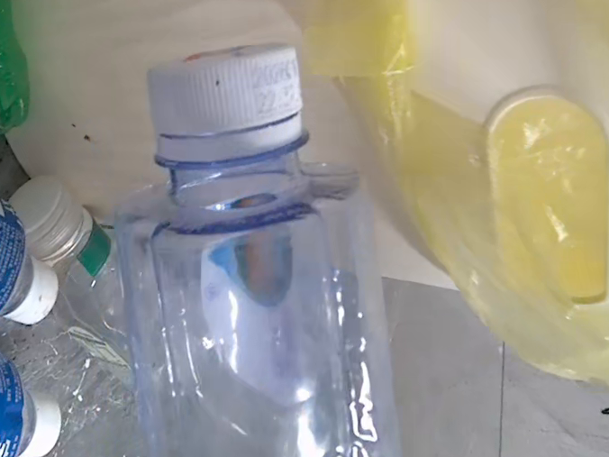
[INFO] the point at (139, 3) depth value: 9.2 inches
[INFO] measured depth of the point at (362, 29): 7.1 inches
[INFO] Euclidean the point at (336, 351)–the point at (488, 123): 3.8 inches
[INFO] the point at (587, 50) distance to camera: 6.7 inches
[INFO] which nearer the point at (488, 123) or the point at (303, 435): The point at (303, 435)
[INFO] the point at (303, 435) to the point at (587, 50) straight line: 4.6 inches
